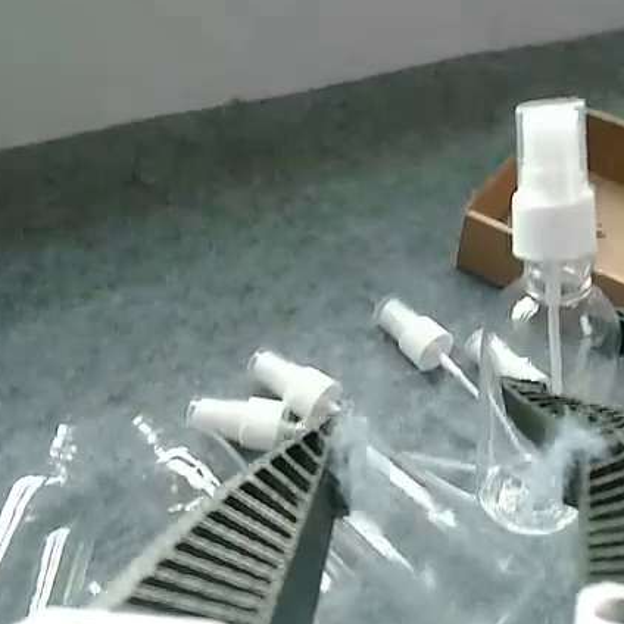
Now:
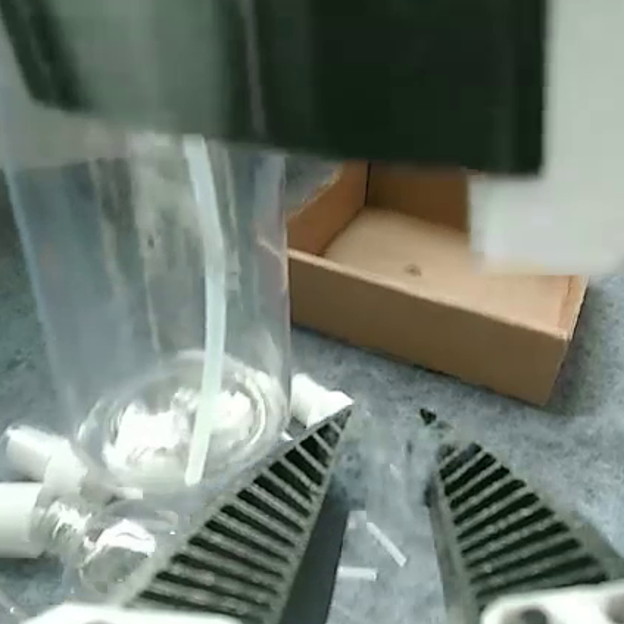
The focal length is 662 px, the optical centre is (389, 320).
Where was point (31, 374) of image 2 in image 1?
[265, 300]
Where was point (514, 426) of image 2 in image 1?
out of view
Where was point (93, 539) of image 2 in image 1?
hidden
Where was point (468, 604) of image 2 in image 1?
on the gripper
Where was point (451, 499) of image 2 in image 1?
on the gripper
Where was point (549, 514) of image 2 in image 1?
on the gripper
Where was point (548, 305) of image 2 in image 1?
out of view
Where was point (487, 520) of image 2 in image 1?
on the gripper
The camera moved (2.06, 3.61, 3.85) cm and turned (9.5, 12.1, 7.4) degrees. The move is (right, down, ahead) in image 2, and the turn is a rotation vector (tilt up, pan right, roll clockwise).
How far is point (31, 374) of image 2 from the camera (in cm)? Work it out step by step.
In image 1: (265, 300)
Lens distortion: small
Corrected for the turn = (265, 300) rotated by (-9.5, -12.1, -7.4) degrees = (115, 440)
Shift in x = 115 - 31 = 84 px
Pixels from centre = 115 - 389 = -274 px
Depth = (focal length × move right - pixels from centre × move ahead) / shift = (662 × 2.06 - (-274) × 3.85) / 84 = (1363.72 - (-1054.9)) / 84 = 2418.62 / 84 = 28.8 cm
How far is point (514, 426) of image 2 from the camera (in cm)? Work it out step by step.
In image 1: out of view, so can't triangulate
Depth by eye ≈ 30.8 cm
